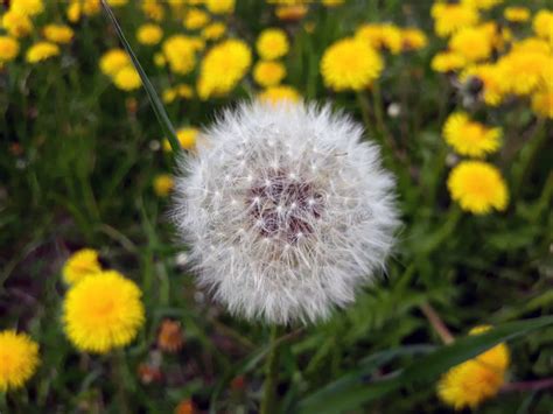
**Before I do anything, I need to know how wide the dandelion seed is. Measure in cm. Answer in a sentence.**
It measures about 4.9 centimeters.

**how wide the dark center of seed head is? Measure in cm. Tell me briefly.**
1.6 centimeters, roughly.

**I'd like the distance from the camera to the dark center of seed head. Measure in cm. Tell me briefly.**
17.5 centimeters, roughly.

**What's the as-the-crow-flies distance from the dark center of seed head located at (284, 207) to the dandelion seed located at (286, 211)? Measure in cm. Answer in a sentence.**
It's about 0.1 centimeters.

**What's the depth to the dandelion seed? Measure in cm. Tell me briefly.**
Approximately 17.5 centimeters.

